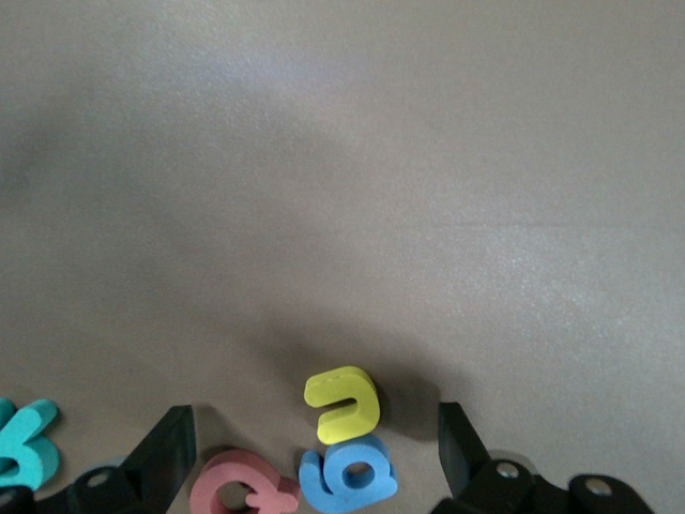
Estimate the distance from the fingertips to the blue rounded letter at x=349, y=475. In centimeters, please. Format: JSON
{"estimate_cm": 2.7}
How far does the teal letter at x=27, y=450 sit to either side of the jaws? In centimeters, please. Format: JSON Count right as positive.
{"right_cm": -10.5}
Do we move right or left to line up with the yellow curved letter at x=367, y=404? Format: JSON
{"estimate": "right"}
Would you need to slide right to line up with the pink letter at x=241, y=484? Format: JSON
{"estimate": false}
